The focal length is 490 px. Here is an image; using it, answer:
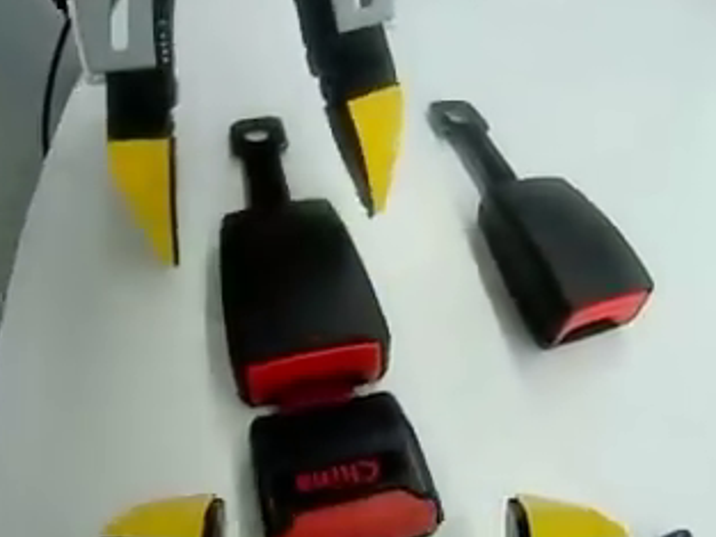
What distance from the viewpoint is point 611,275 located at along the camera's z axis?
17.6cm

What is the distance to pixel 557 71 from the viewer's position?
12.74 inches

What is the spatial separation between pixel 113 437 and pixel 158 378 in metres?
0.029

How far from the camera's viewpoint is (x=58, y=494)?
0.132 m

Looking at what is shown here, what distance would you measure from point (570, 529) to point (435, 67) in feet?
0.969

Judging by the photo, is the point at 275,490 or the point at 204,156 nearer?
the point at 275,490

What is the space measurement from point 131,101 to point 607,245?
0.186 meters

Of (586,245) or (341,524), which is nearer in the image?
(341,524)

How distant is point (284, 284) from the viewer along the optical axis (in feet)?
0.529

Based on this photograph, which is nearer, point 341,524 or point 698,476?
point 341,524

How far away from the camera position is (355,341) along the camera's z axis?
5.84 inches

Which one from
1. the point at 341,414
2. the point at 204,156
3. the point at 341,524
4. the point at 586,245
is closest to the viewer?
the point at 341,524

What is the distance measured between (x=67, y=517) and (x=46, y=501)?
11 mm

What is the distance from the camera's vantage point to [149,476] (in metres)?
0.142

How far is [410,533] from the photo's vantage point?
0.411 ft

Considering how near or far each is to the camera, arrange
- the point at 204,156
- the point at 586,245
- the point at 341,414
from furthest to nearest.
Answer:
the point at 204,156 → the point at 586,245 → the point at 341,414

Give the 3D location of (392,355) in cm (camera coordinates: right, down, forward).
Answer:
(1.3, 3.3, 18.3)

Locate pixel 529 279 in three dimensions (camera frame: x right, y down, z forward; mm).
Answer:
(68, 4, 185)

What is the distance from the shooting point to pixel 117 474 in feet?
0.462

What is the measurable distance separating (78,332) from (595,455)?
0.212m

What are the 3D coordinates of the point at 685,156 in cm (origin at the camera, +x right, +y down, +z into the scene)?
(23.4, -8.4, 28.5)

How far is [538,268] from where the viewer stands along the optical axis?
18.3cm

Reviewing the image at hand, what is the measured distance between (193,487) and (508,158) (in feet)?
0.738
